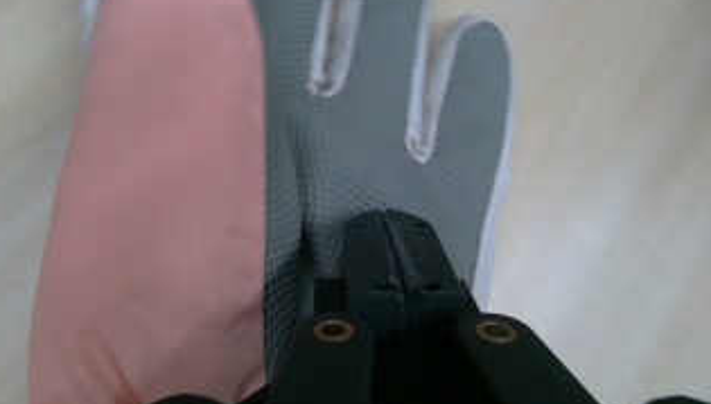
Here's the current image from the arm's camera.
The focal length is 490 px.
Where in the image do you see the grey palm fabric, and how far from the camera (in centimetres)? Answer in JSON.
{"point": [371, 95], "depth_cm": 14.5}
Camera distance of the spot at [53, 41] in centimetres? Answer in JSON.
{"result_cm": 13.8}
